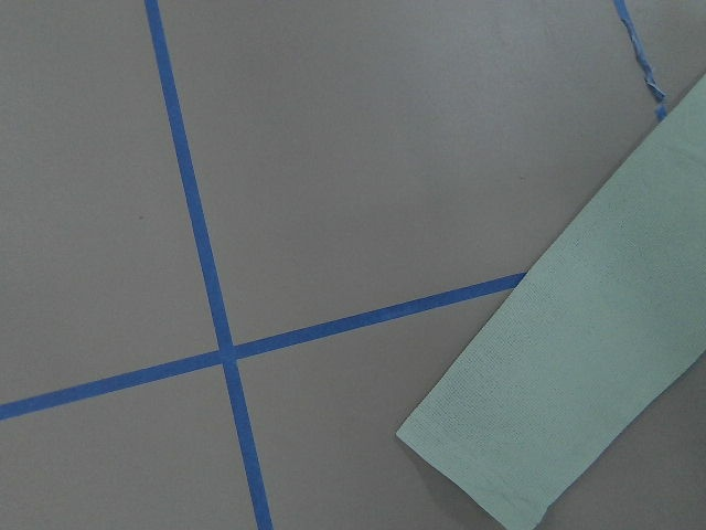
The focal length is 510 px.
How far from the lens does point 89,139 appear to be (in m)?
0.385

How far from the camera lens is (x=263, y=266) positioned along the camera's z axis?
0.382 metres

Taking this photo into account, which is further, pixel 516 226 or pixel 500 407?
pixel 516 226

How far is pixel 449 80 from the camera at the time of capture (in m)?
0.427

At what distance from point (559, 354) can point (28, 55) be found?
18.43 inches

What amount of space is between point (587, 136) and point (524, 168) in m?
0.065

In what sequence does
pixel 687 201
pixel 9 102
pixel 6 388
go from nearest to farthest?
pixel 6 388, pixel 9 102, pixel 687 201

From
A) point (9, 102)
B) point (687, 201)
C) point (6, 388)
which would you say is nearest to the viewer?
point (6, 388)

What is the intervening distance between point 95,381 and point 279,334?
0.427ft

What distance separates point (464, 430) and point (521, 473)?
50 millimetres

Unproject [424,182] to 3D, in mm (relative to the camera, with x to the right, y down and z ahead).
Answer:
(56, -68, 408)

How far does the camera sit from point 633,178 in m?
0.426

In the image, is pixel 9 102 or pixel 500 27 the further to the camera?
pixel 500 27

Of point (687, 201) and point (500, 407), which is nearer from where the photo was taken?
point (500, 407)

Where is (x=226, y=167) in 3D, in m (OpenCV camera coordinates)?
(-0.097, -0.077, 0.393)

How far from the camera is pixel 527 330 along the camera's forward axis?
1.291 ft

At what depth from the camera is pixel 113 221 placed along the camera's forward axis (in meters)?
0.376

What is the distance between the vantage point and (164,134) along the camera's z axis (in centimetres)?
39.2

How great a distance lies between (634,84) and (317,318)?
343 millimetres

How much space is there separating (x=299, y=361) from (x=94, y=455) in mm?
151

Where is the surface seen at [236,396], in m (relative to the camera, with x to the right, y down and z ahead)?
(-0.083, 0.091, 0.364)

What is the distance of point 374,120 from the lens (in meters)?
0.413

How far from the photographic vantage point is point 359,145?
1.337 ft
